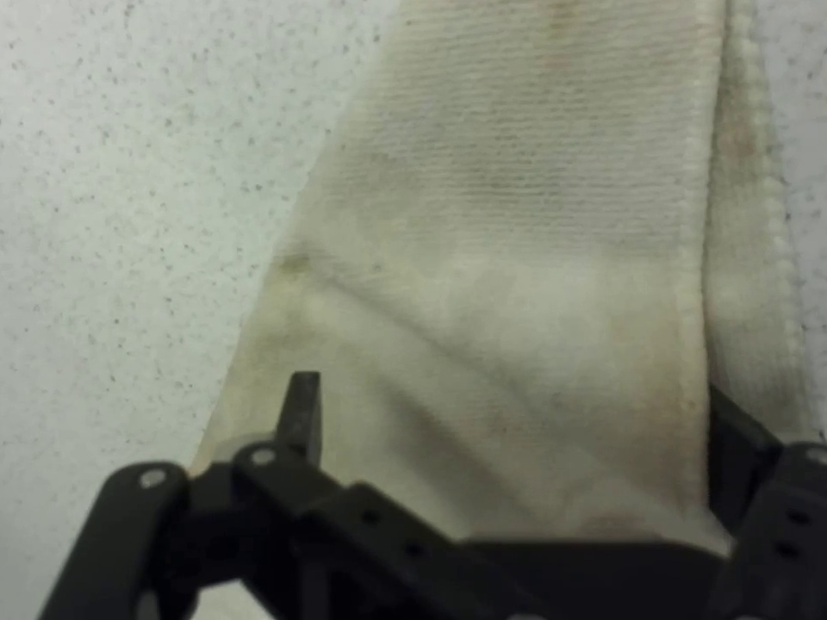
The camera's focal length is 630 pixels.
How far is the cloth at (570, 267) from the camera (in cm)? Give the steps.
Physical size ~ 13.5 cm
Edge pixels: (278, 253), (794, 278)
Size in pixels = sqrt((794 - 278)**2 + (278 - 253)**2) = 517 px
Distance from the camera = focal length * physical size / size in pixels = 630 * 13.5 / 517 = 16.5 cm
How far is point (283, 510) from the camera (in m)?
0.100
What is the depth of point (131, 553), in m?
0.091
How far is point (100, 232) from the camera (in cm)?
22.4
